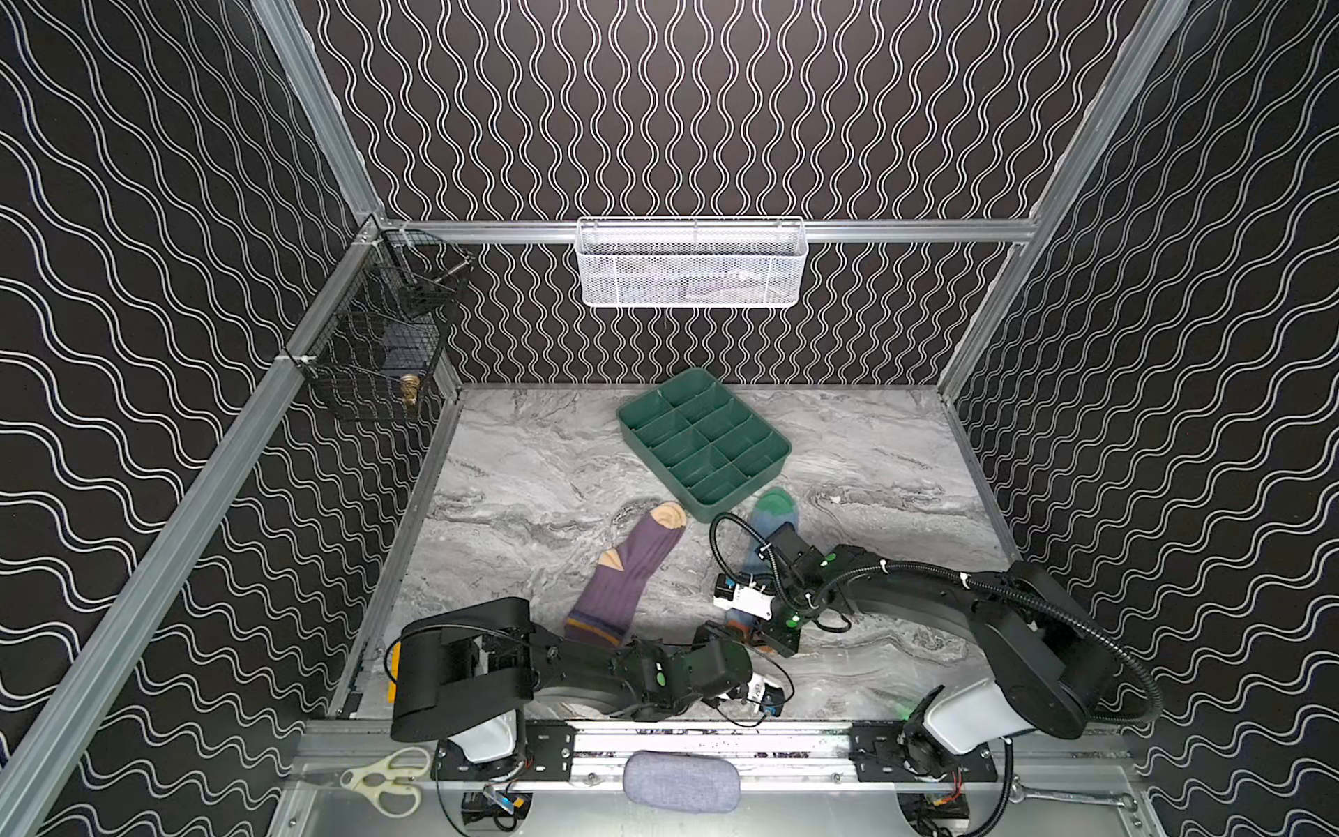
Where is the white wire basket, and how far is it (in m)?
(762, 266), 0.874 m
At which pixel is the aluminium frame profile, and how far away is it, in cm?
(355, 175), 85.9 cm
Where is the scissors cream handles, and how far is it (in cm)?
(389, 780), 73.2 cm
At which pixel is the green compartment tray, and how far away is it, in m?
(699, 436), 1.054 m
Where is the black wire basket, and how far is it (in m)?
(374, 341), 0.957 m
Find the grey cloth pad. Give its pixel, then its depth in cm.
(678, 780), 71.0 cm
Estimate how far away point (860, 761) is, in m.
0.745
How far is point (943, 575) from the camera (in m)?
0.546
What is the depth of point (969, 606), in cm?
48.8
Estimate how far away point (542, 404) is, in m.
1.203
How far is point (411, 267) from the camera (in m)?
1.009
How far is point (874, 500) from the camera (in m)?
1.040
